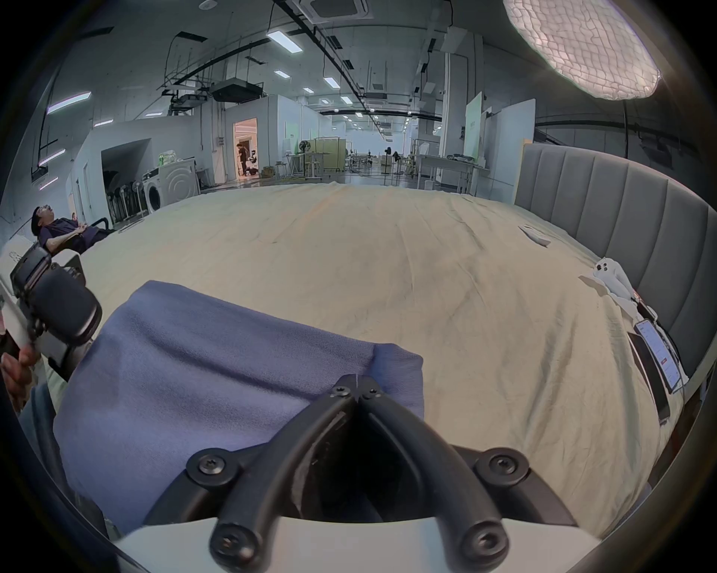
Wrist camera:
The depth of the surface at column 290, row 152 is 578.8 centimetres.
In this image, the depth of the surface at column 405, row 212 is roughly 48.2 centimetres.
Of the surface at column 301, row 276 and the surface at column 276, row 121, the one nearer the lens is the surface at column 301, row 276.
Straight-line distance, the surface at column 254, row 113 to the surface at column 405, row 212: 796.2 centimetres.
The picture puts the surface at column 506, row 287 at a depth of 23.0 centimetres.
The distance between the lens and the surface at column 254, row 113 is 490.4 centimetres.
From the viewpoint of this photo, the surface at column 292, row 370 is 13.6 centimetres away.
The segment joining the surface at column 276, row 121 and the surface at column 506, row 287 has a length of 764.4 centimetres.
